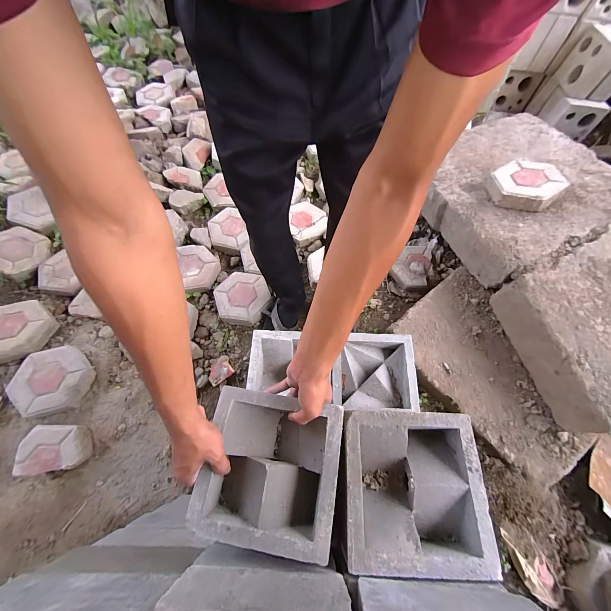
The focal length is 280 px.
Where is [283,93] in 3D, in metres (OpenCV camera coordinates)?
(-0.034, -0.324, 0.422)

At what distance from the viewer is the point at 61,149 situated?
187 millimetres

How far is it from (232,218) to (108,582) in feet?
3.65

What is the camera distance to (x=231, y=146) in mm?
468

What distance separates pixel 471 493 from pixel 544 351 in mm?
559

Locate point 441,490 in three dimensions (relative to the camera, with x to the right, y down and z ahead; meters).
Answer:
(0.196, 0.268, 0.400)

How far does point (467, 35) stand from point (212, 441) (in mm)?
468

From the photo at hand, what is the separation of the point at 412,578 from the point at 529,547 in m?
0.65

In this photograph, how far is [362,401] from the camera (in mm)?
673

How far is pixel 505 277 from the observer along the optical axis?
0.84 m

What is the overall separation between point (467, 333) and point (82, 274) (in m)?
1.00

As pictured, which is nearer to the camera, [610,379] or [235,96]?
[235,96]

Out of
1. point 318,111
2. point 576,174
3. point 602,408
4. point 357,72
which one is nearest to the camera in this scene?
point 357,72

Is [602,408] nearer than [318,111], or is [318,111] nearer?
[318,111]

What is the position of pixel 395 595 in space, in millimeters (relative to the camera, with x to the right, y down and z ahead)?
(103, 333, 317)

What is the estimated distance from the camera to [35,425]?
0.82 meters

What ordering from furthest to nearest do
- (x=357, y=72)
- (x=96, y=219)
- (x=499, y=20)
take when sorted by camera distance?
(x=357, y=72) > (x=96, y=219) > (x=499, y=20)

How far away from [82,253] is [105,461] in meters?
0.86

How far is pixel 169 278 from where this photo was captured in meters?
0.29

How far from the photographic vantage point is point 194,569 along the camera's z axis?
1.158 feet

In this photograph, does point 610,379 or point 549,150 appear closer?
point 610,379

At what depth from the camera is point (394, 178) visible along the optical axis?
0.27m

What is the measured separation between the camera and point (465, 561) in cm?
36.4
